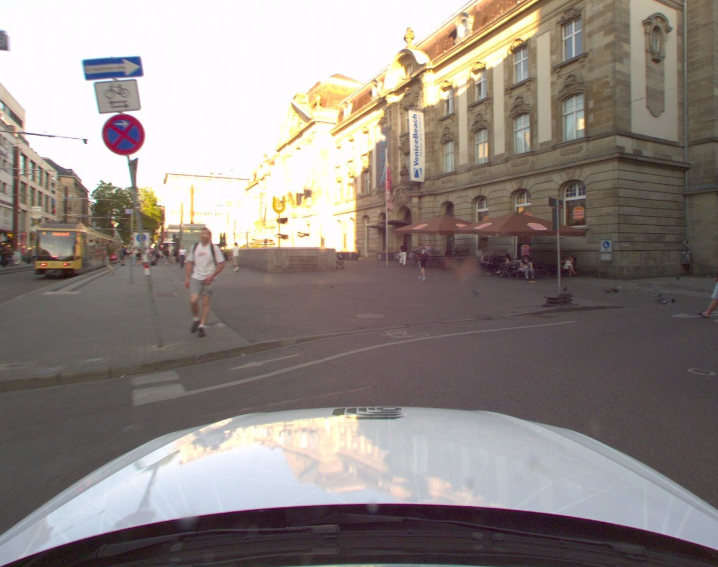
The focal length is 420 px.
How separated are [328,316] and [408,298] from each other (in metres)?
3.99

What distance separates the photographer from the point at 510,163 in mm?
27771

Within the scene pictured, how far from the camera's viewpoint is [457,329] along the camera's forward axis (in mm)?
8252

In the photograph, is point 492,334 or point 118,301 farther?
point 118,301

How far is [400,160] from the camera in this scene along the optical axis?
40025mm

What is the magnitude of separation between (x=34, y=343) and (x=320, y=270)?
19121 mm

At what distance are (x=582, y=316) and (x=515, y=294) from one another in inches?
173

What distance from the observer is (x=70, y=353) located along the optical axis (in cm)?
603

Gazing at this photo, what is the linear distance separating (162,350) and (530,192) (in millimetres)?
26013

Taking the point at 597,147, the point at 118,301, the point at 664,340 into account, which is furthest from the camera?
the point at 597,147

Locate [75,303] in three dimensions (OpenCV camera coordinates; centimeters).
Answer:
(-738, 50, 1120)

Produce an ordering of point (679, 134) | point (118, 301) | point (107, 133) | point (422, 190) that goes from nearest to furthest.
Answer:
point (107, 133) → point (118, 301) → point (679, 134) → point (422, 190)

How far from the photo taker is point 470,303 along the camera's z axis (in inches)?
482

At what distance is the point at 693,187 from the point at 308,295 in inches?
942

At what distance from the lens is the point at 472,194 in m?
31.3

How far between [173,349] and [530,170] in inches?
993

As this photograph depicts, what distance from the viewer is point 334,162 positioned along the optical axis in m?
54.4

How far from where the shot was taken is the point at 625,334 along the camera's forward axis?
7.92 meters

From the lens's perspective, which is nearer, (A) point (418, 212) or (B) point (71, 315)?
(B) point (71, 315)

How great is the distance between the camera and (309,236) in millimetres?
57675

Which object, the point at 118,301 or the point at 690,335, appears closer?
the point at 690,335

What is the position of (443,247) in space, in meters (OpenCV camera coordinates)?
(7.05, -3.01, 35.19)

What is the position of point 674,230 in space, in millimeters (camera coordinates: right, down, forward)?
(17847, -2983, 23739)
